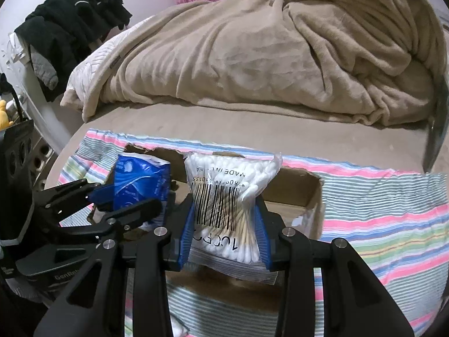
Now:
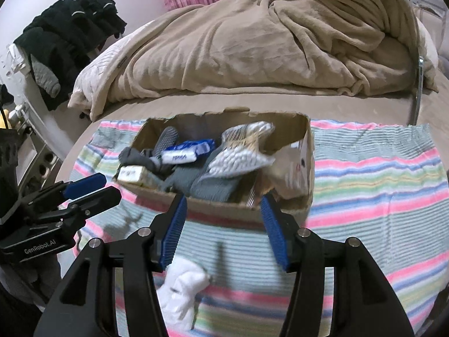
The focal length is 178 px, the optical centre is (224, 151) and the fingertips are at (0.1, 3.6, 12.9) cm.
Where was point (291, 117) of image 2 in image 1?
[299, 175]
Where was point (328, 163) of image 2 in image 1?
[334, 224]
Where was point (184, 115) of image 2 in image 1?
[164, 150]
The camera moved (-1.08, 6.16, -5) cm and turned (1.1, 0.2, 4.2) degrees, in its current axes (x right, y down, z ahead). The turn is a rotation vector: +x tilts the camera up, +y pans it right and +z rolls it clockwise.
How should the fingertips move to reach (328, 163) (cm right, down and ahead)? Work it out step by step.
Match in image 1: (334, 224)
Lens distortion: too large to triangulate
Depth ≈ 21.6 cm
Right of the camera ≈ 14.4 cm
Down from the camera ≈ 1.6 cm
Offset = (right, down, depth) - fingertips = (14.4, 1.6, 21.6) - (0.1, 3.6, 12.9) = (14.3, -2.0, 8.7) cm
Between the fingers? no
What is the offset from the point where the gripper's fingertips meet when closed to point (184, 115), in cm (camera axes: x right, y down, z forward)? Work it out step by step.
Match in image 1: (164, 150)
Lens distortion: small
With the camera's turn undone = (164, 150) rotated by (-1.1, -0.2, -4.2) degrees = (164, 158)
Disparity in y = 158 - 115 = 43 px
Pixels from centre = 158 - 151 = 7 px
Depth = (focal length * move down - pixels from centre * move ahead) / disparity = (178 * 6.16 - 7 * (-5)) / 43 = (1096.48 - (-35)) / 43 = 1131.48 / 43 = 26.3 cm
Right of the camera ≈ -6.1 cm
Down from the camera ≈ -5.5 cm
Offset = (right, down, depth) - fingertips = (-6.1, -5.5, 26.3) - (0.1, 3.6, 12.9) = (-6.2, -9.1, 13.4) cm
Between the fingers? no
